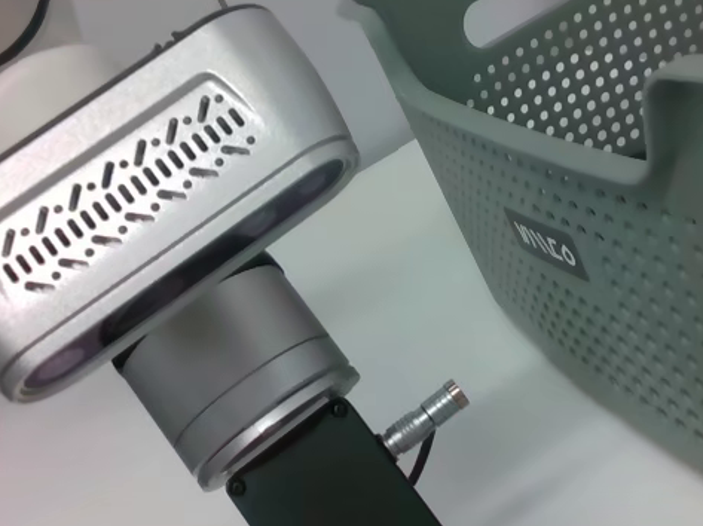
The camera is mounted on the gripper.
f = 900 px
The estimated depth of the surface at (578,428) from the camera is 407 millimeters.
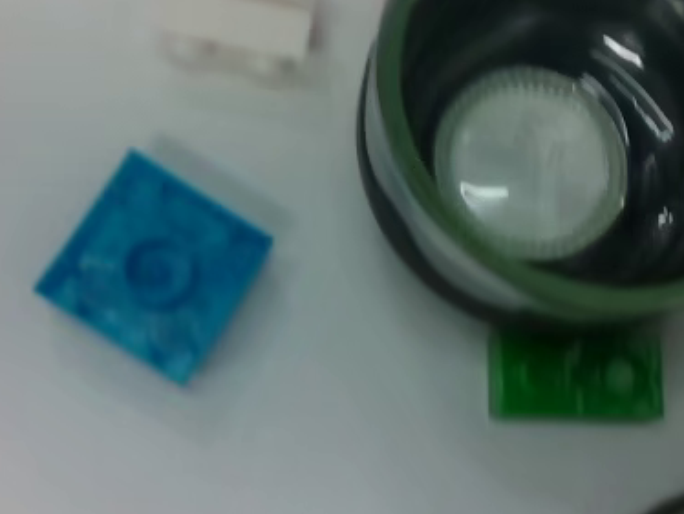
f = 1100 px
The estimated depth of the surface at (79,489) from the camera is 203 millimeters.
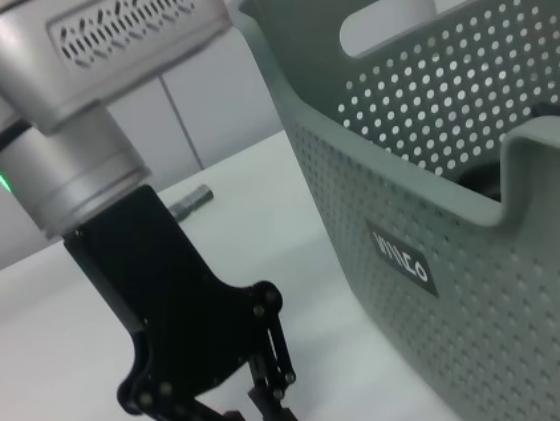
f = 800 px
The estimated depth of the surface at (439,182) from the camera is 261 millimeters.
